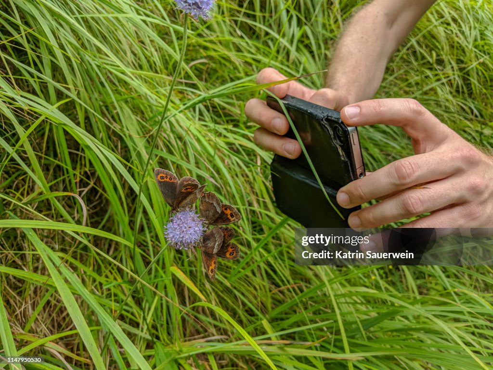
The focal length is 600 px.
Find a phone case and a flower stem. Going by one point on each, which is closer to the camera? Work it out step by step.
Phone case: pixel (324, 160), depth ~ 47.9 cm
Flower stem: pixel (143, 177), depth ~ 37.0 cm
Compare the depths: 37.0 < 47.9
Answer: flower stem
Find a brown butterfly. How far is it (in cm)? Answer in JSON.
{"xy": [218, 248], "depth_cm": 38.0}
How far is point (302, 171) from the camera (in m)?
0.52
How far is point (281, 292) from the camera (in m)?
0.61
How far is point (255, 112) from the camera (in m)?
0.55
